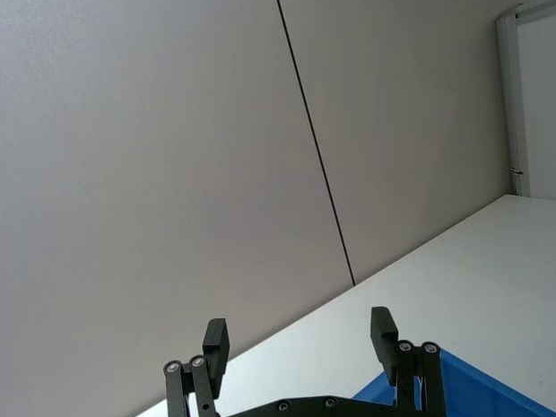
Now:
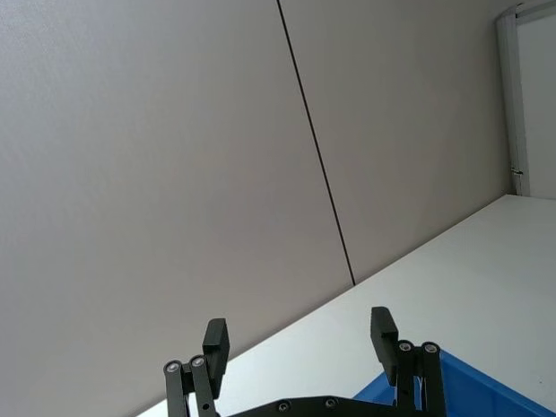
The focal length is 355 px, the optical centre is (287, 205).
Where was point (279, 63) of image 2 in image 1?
[279, 63]
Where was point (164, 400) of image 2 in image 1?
[164, 400]
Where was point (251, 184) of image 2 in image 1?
[251, 184]
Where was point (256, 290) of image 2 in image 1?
[256, 290]
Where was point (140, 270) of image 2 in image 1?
[140, 270]
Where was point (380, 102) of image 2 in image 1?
[380, 102]
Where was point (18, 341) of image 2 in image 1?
[18, 341]
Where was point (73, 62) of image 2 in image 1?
[74, 62]
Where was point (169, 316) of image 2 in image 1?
[169, 316]
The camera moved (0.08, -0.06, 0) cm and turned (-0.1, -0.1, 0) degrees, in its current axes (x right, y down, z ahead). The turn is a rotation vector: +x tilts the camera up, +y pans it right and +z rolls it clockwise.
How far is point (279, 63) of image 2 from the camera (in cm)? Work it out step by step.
Same point in image 1: (279, 63)
Lens distortion: small
With the camera's turn undone = (279, 63) rotated by (0.1, 0.1, 0) degrees = (280, 62)
Parallax in x = 280 - 279 = 1 px, too small to triangulate
Estimated depth ≈ 49.2 cm
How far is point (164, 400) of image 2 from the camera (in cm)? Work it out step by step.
Same point in image 1: (164, 400)
Lens distortion: small
With the camera's turn undone = (164, 400) rotated by (0.1, 0.1, 0) degrees = (165, 399)
Parallax in x = 165 - 164 = 1 px, too small to triangulate
Estimated depth ≈ 47.0 cm
